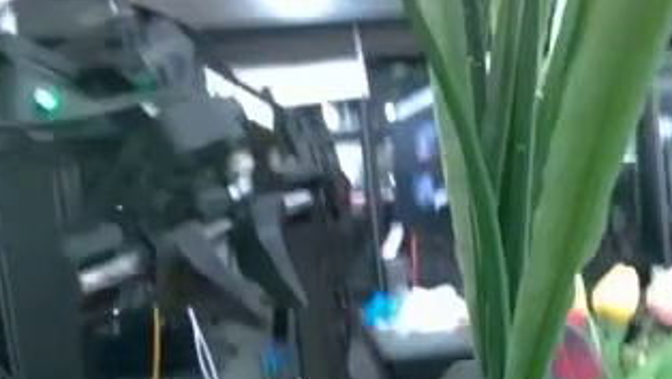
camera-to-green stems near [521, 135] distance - 9 cm.
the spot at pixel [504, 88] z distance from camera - 9 cm.
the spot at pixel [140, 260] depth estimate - 43 cm.
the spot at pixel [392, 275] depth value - 142 cm.
